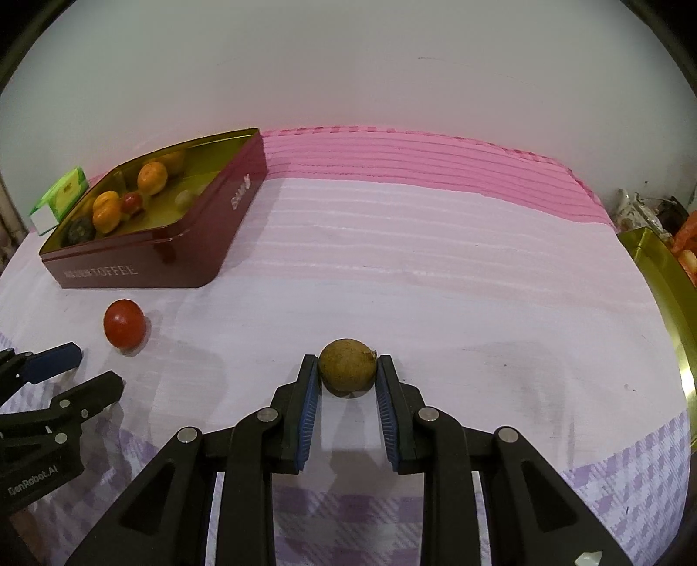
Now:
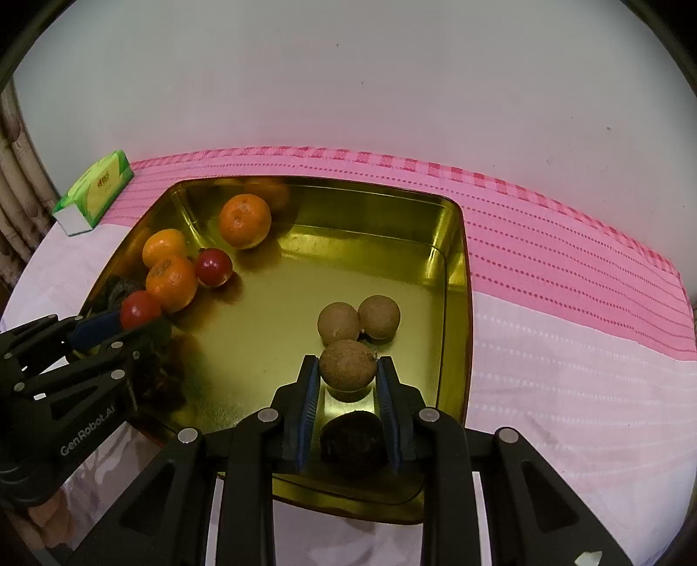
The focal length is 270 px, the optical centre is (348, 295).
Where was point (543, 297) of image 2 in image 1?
[346, 174]
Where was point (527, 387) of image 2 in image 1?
[314, 217]
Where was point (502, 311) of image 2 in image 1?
[302, 185]
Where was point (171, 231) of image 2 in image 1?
[110, 192]
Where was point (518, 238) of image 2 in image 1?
[335, 151]
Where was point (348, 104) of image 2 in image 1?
[223, 105]
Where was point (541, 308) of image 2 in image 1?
[341, 180]
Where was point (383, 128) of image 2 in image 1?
[247, 115]
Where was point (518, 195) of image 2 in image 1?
[348, 131]
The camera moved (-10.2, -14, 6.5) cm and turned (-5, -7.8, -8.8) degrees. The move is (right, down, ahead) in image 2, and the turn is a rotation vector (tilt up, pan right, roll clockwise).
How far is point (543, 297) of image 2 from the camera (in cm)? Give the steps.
In image 1: (346, 174)
Lens distortion: too large to triangulate
Depth by eye: about 17.1 cm
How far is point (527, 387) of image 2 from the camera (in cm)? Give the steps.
In image 1: (314, 217)
Lens distortion: too large to triangulate
Depth by eye: about 13.6 cm
